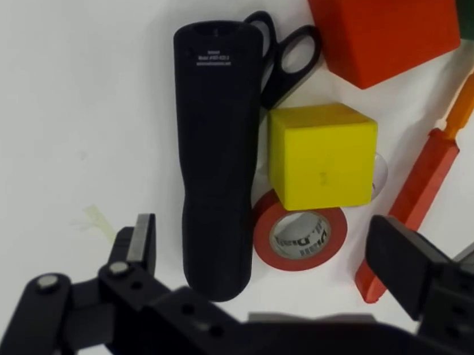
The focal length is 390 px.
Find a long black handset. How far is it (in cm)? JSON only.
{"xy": [217, 158], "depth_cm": 23.8}
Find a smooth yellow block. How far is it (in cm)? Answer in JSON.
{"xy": [323, 161], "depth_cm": 21.2}
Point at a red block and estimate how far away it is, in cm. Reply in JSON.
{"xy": [385, 28], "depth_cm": 18.5}
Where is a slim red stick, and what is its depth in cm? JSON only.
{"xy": [419, 186], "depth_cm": 26.2}
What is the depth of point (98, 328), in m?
0.110
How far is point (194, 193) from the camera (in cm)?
25.5
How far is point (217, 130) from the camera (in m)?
0.229
